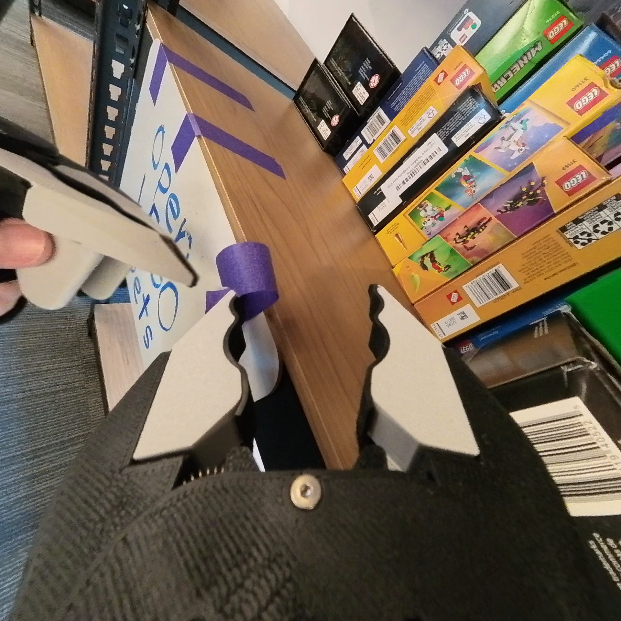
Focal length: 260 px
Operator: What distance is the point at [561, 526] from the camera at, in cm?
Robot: 4.9 cm.
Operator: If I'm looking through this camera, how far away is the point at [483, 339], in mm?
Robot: 230 mm.
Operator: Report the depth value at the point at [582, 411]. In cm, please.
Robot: 8.2 cm.
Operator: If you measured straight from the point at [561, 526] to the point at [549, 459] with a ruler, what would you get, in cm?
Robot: 5.2 cm.
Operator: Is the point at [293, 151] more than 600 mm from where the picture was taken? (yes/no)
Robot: No.
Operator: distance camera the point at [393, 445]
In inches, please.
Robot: 2.7 in.
